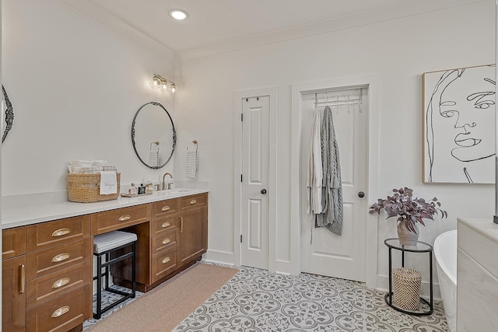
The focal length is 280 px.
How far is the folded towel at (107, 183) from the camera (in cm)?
247.5
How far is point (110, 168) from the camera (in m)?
2.608
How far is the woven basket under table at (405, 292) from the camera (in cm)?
236.7
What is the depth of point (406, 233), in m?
2.428
